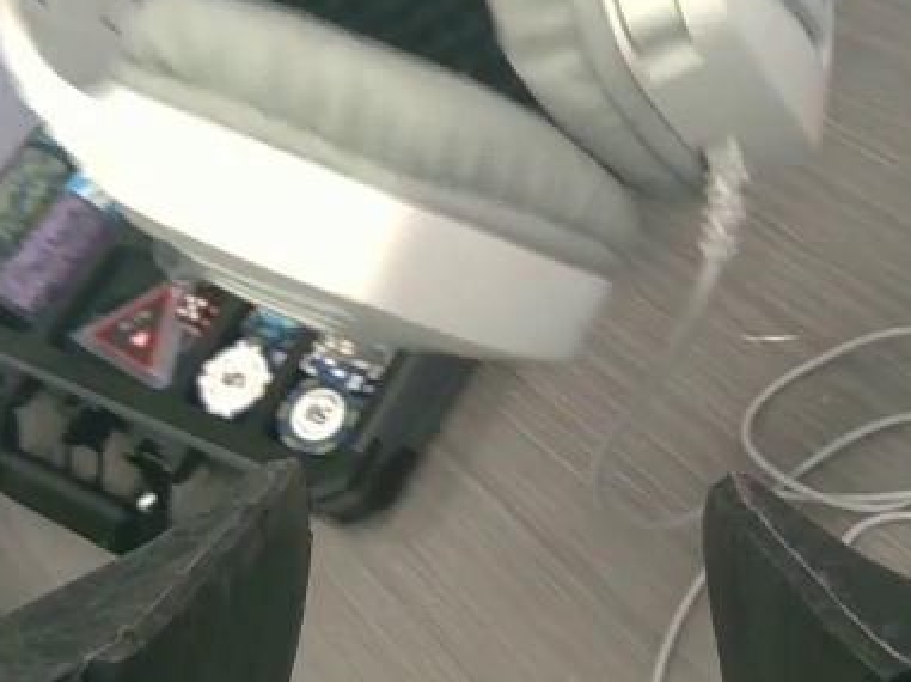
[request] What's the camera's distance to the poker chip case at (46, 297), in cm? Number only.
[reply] 56.2
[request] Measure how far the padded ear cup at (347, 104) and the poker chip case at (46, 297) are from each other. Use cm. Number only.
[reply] 45.6
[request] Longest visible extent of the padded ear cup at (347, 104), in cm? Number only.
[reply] 9.6
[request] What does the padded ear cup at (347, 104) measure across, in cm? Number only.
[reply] 2.3
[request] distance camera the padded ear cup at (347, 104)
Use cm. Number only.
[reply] 16.9
